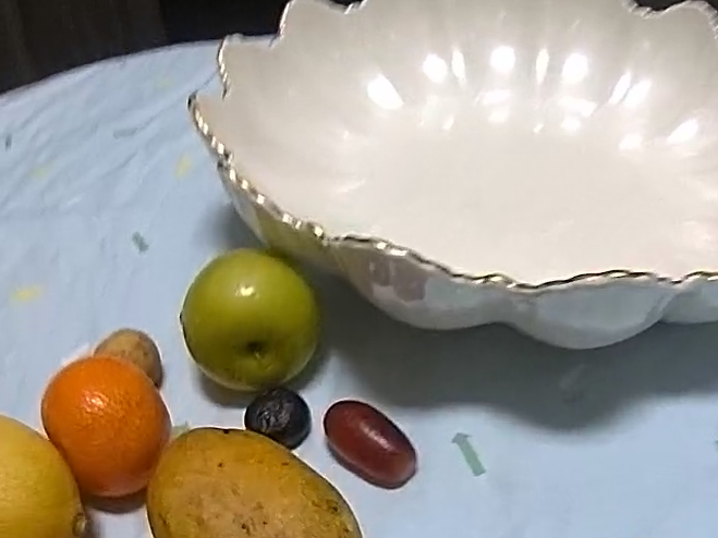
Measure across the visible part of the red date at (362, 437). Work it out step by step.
Real span ≈ 3.4 cm
Endpoints: (328, 409), (410, 477)
Span in the image = √((410 - 328)² + (477 - 409)²) = 107 px
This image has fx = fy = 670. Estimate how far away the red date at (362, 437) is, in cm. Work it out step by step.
Depth = focal length × real span / span in the image = 670 × 3.4 / 107 = 21.3 cm
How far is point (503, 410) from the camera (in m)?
0.225
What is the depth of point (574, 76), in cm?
35.3
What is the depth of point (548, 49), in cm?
35.6
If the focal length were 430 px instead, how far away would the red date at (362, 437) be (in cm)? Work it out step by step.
Depth = focal length × real span / span in the image = 430 × 3.4 / 107 = 13.7 cm
